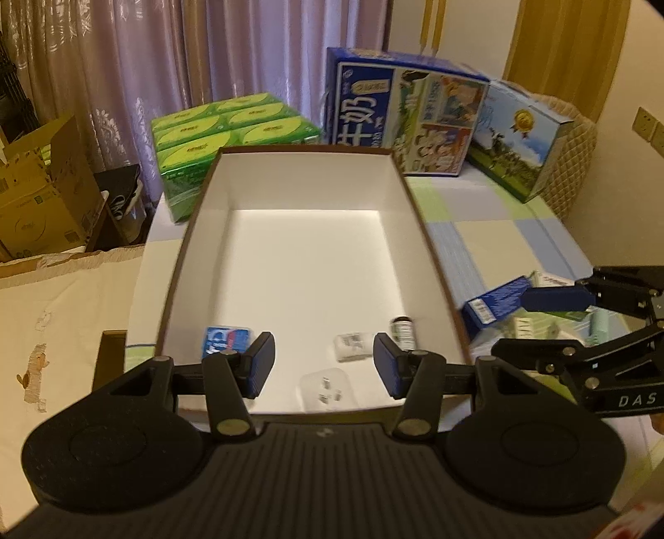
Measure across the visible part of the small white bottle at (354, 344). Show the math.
True size ≈ 3.1 cm
Edges: (353, 332), (356, 360)
Size in the image = sqrt((356 - 353)^2 + (360 - 332)^2) = 28 px
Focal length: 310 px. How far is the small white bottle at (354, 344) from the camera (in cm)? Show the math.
Depth = focal length * true size / size in the image = 310 * 3.1 / 28 = 34.3 cm
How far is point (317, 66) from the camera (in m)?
1.209
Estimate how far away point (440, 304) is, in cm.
27.2
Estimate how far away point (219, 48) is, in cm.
104.6
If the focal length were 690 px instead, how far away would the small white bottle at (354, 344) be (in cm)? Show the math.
Depth = focal length * true size / size in the image = 690 * 3.1 / 28 = 76.4 cm
